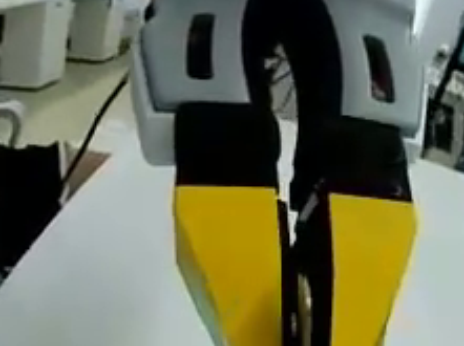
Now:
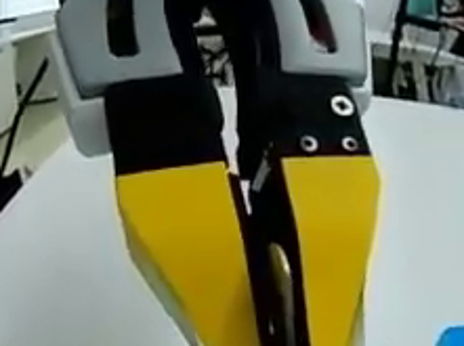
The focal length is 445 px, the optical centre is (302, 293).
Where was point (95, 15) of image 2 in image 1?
moved
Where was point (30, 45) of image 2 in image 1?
[89, 4]
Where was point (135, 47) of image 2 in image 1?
moved
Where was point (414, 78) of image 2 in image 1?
[453, 122]
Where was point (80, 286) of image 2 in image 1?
[121, 320]
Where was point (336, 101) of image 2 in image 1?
moved
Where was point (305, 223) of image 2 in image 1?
moved
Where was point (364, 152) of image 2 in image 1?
moved
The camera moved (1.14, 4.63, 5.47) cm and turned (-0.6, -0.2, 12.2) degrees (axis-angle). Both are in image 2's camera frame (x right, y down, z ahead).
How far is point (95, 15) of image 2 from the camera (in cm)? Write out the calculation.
Same point in image 1: it moved, so can't triangulate
Depth by eye ≈ 7.6 cm
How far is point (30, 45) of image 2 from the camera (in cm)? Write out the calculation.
Same point in image 1: (89, 4)
Lens distortion: too large to triangulate
Depth by eye ≈ 289.7 cm
